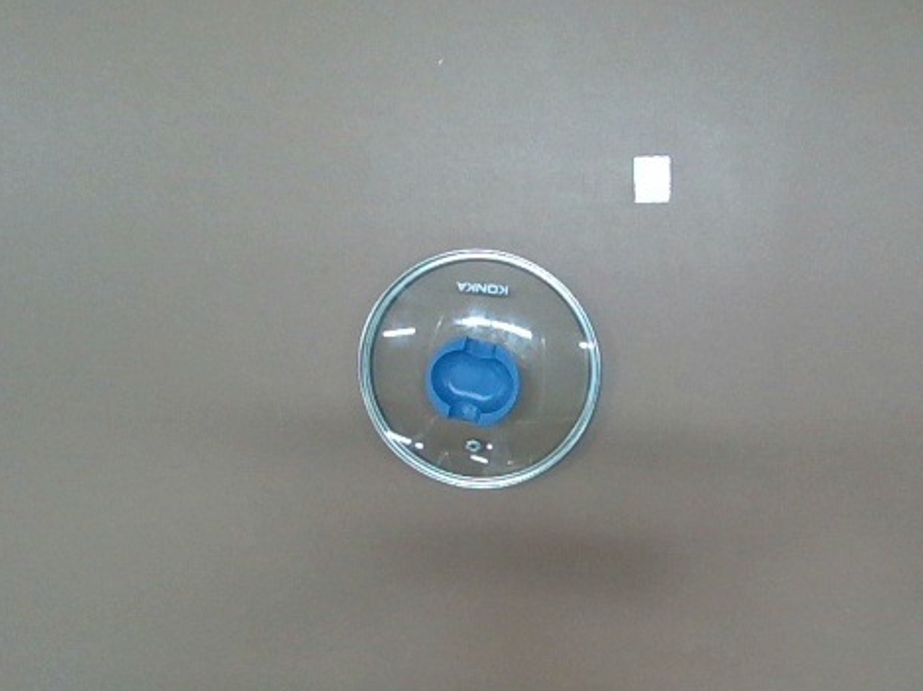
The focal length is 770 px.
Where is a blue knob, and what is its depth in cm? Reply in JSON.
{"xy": [473, 373], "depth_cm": 51.5}
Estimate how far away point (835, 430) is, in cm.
56.0
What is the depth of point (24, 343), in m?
0.546
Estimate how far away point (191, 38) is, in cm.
50.1
